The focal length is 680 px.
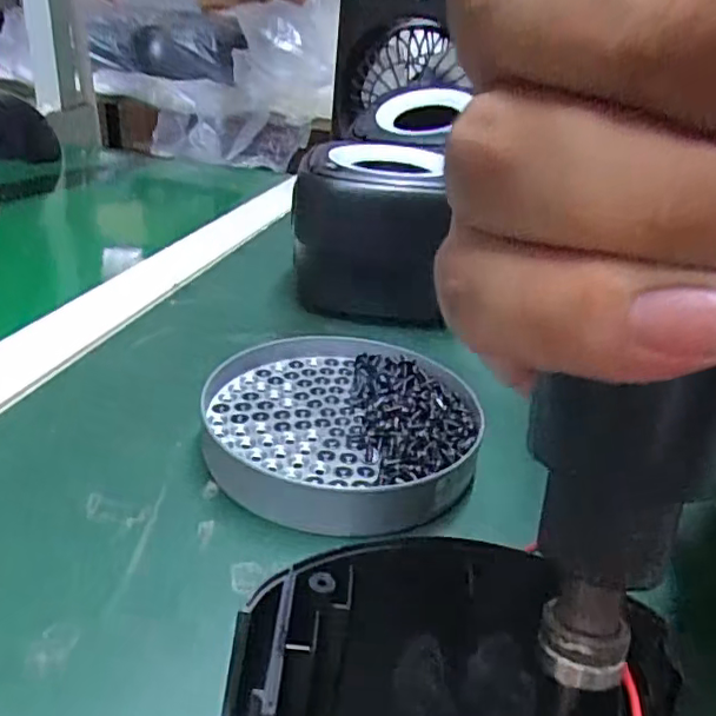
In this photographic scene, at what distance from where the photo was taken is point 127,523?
23.6cm

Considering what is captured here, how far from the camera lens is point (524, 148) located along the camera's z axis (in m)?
0.09

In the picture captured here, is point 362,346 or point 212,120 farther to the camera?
point 212,120

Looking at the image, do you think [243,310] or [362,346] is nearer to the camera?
[362,346]

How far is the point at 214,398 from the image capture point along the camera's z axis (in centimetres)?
28.8

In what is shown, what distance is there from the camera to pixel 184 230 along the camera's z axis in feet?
3.75

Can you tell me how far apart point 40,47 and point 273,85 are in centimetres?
30.4

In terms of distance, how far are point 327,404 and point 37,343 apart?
0.502ft

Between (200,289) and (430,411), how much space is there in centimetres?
19.5

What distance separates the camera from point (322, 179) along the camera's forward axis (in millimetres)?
361

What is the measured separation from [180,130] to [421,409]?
0.81 meters

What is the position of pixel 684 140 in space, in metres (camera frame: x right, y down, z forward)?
(0.038, -0.025, 0.079)

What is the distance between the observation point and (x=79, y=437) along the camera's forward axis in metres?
0.28

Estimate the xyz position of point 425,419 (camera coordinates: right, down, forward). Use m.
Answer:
(0.028, 0.025, 0.279)

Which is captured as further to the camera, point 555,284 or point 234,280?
point 234,280

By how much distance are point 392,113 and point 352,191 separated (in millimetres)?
195

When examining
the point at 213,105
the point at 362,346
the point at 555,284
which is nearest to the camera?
the point at 555,284

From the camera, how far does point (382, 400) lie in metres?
0.29

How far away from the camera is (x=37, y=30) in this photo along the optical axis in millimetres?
868

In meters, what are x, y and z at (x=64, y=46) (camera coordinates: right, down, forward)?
(-0.385, -0.408, 0.891)

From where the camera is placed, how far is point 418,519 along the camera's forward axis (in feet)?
0.81

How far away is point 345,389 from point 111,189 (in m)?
0.93

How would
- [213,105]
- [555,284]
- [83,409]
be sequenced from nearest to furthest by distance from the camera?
1. [555,284]
2. [83,409]
3. [213,105]
